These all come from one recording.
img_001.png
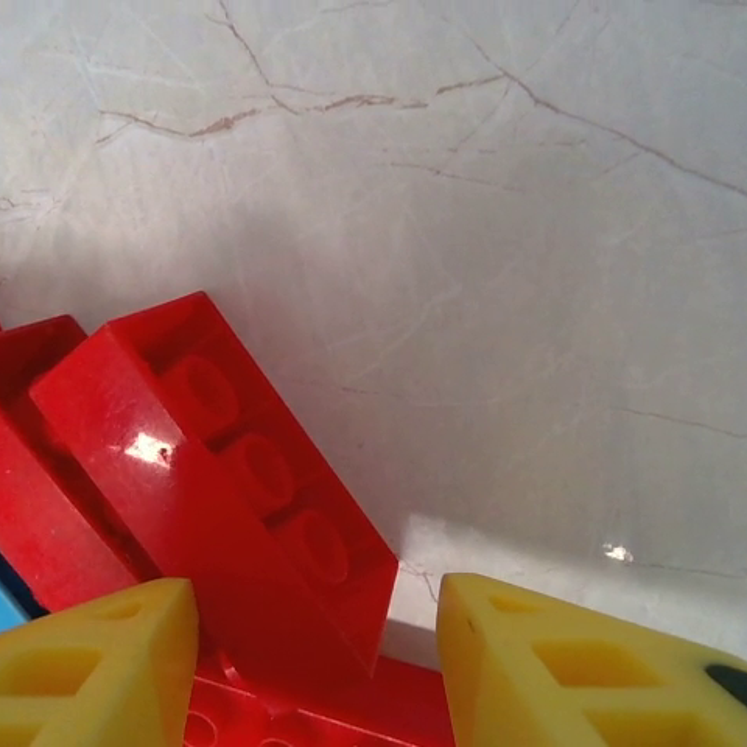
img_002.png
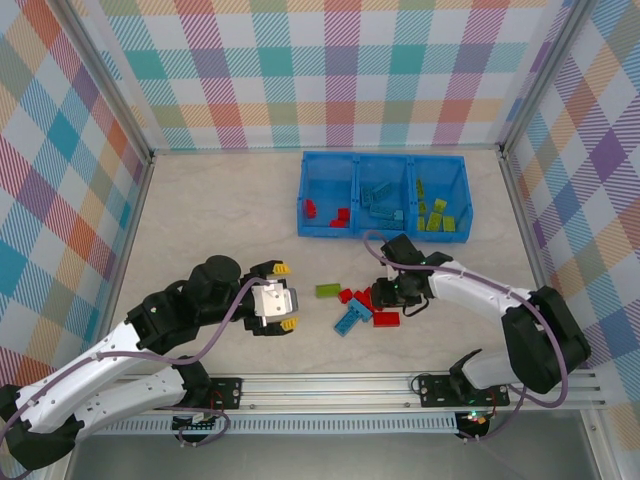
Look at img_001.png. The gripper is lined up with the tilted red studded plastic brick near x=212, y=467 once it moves 1 inch to the left and 1 inch up.
